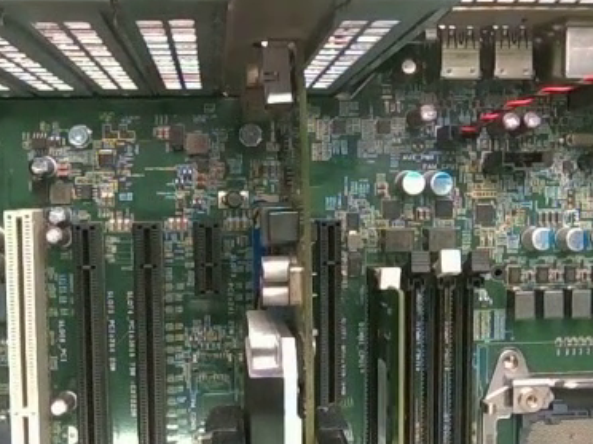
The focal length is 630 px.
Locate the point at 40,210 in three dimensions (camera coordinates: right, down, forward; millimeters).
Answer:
(-85, -4, 202)

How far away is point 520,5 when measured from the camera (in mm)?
191

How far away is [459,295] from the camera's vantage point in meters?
0.23

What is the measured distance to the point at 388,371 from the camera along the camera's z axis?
0.22 m

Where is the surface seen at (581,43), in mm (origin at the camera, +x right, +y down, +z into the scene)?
(89, -56, 202)

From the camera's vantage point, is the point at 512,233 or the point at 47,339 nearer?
the point at 47,339

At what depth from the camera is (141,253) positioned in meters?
0.21

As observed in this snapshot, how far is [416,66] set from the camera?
0.22 meters

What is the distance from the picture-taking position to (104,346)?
0.21 m

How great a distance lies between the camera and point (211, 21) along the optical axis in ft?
0.41

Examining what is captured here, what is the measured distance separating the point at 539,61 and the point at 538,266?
0.07 m

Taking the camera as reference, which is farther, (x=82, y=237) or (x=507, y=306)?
(x=507, y=306)

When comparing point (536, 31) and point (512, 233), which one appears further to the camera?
point (512, 233)

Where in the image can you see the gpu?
(274, 381)

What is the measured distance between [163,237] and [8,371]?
0.233 ft

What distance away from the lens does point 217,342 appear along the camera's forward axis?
0.22m
